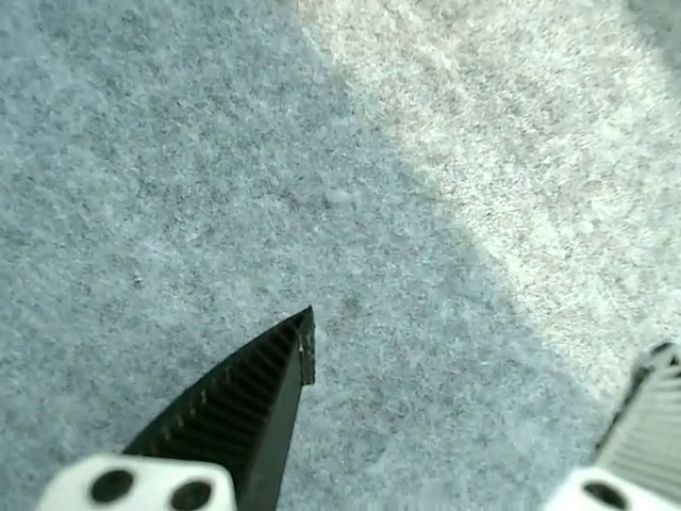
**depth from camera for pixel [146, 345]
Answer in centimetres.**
Estimated at 15.9 centimeters.

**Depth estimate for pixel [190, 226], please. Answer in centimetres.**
Roughly 14.8 centimeters.

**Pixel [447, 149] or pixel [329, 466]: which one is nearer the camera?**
Pixel [447, 149] is closest.

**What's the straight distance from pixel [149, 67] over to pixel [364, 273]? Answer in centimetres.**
I get 8.7 centimeters.

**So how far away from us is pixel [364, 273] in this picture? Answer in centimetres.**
I'd estimate 15.6 centimeters.

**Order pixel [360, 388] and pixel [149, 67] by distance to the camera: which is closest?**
It looks like pixel [149, 67] is nearer.

